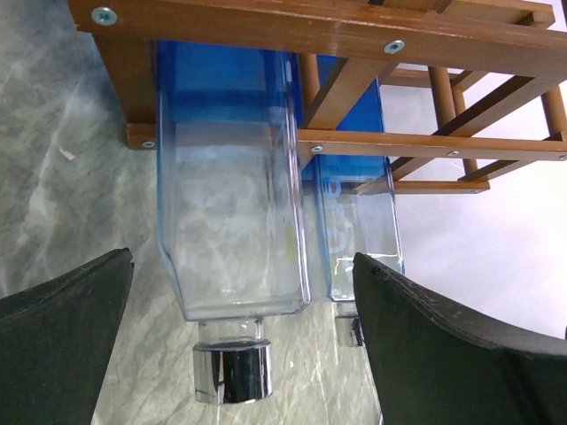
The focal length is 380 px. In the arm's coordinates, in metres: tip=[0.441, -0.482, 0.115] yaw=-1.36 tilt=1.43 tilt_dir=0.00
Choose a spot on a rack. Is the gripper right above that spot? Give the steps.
Rack: at (483, 37)
Going straight down, the gripper lands at: (230, 261)
Offset right in the picture ≈ 0.019 m
Offset up in the picture ≈ 0.076 m
Picture right, in the arm's axes = (cos(yaw), sin(yaw)) = (cos(-1.36), sin(-1.36)) = (0.209, -0.978)
Picture up, in the arm's axes = (-sin(yaw), cos(yaw)) = (0.978, 0.209)
Move = offset right * picture right + offset up * picture up = 0.019 * (0.209, -0.978) + 0.076 * (0.978, 0.209) = (0.078, -0.003) m
Goal = tip + move = (0.441, -0.482) + (0.078, -0.003) = (0.519, -0.485) m
Length of the move = sqrt(0.078^2 + (-0.003)^2) = 0.078 m
Lined up (within 0.02 m)? 0.078 >= 0.02, so no
